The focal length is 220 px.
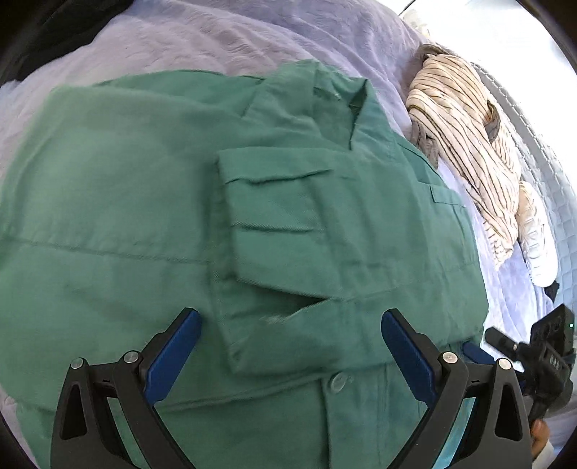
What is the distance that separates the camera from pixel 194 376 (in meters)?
0.094

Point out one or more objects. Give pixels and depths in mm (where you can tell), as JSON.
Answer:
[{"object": "bed cover", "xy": [216, 32]}, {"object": "large green shirt", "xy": [144, 188], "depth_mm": 104}, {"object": "striped beige garment", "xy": [472, 144]}]

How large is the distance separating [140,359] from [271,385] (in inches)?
2.97

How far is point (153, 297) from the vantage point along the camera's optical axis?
9.6 cm

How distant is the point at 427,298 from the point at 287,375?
0.507ft

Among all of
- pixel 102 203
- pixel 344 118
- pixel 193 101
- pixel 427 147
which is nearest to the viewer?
pixel 102 203

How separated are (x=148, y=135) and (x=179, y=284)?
0.310 feet

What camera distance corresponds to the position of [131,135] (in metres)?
0.102

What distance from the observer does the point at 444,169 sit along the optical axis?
330 mm

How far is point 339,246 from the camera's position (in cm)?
15.0

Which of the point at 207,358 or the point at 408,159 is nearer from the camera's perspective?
the point at 207,358

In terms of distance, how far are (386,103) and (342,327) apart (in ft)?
1.200

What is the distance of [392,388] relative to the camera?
14.4cm

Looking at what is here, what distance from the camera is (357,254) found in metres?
0.156

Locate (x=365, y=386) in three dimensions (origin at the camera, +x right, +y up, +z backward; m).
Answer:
(0.057, -0.104, -0.134)

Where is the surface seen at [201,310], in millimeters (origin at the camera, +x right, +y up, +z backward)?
(-45, -33, -106)

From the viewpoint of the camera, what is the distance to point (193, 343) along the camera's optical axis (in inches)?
3.69

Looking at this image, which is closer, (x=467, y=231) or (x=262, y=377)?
(x=262, y=377)
